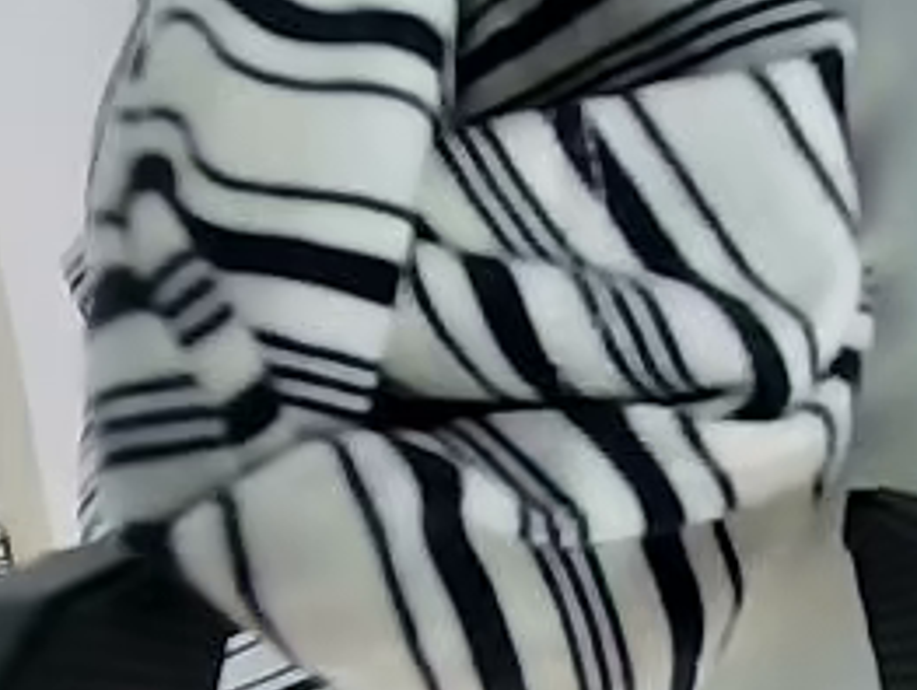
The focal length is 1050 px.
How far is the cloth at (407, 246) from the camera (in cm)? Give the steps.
Physical size ≈ 6.9 cm
Endpoints: (81, 265), (857, 221)
Apparent size = √((857 − 81)² + (265 − 221)²) = 777 px
Depth = focal length × physical size / apparent size = 1050 × 6.9 / 777 = 9.3 cm
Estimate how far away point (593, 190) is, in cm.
9.8
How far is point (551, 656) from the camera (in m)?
0.095
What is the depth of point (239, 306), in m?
0.091
